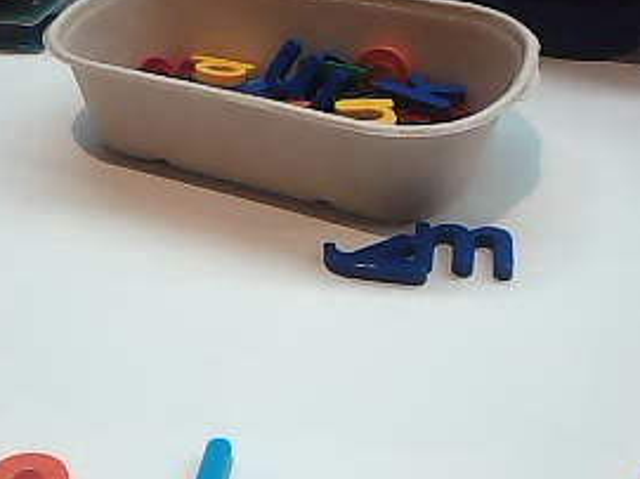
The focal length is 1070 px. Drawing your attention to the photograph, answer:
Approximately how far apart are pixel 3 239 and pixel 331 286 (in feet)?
0.40

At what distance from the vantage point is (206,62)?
18.72 inches

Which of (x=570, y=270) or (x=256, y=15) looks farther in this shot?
(x=256, y=15)

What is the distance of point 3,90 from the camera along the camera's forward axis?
48.0cm

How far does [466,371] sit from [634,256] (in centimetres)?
8.9

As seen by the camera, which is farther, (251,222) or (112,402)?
(251,222)

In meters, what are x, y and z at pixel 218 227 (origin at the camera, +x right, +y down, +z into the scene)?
(-0.037, -0.004, 0.393)

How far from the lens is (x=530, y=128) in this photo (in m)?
0.46

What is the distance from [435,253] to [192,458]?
124 mm

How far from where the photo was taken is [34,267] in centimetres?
37.0

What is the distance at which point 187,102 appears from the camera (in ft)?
1.26

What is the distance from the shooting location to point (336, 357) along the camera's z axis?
0.34 m

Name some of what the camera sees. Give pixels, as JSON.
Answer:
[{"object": "beige tub", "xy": [294, 88]}]

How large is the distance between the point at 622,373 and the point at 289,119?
0.436 feet

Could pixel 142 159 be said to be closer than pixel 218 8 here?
Yes

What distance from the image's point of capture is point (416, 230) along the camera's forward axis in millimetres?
383

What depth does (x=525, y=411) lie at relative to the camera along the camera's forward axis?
320 mm

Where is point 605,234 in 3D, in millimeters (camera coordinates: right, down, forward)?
(100, -2, 393)
